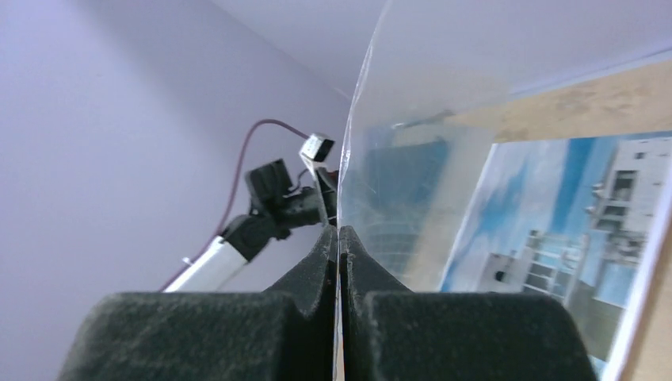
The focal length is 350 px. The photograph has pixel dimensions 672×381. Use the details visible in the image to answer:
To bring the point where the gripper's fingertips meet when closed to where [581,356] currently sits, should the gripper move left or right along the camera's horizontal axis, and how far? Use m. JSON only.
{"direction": "right", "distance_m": 0.023}

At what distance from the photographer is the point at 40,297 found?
2.216 feet

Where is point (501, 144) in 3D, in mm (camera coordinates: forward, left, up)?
(652, -302, 98)

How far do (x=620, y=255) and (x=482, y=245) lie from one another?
0.200m

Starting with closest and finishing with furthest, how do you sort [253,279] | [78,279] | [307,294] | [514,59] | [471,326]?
1. [471,326]
2. [307,294]
3. [514,59]
4. [78,279]
5. [253,279]

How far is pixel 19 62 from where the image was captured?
660mm

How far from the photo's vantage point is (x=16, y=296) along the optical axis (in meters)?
0.659

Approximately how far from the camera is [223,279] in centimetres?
52.8

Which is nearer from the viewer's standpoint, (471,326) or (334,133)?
(471,326)

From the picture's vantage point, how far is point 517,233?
1.784 ft

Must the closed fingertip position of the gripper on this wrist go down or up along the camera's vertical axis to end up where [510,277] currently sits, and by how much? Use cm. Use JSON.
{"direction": "down", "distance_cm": 10.8}

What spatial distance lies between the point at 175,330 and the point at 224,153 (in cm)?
86.6

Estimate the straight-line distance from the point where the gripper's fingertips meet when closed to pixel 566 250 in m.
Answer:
0.452

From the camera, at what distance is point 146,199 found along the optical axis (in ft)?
2.512

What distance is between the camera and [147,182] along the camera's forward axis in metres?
0.766

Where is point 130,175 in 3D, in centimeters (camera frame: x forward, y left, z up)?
(75.0, 46.6, 4.5)

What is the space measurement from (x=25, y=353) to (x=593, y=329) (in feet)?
3.171

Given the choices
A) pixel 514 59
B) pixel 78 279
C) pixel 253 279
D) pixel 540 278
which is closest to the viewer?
pixel 540 278

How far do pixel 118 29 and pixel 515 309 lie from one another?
0.937 meters

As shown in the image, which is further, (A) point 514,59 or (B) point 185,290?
(A) point 514,59

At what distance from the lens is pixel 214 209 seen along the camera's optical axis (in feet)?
2.740

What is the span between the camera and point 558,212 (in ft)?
1.652

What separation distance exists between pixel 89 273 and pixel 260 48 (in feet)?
2.130

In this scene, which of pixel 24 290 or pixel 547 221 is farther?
pixel 24 290

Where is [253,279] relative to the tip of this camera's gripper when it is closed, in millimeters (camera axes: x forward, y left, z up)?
(727, 226, -197)

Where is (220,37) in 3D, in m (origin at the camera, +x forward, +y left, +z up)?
(0.833, 0.297, 0.386)

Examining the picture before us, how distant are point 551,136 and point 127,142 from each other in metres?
0.841
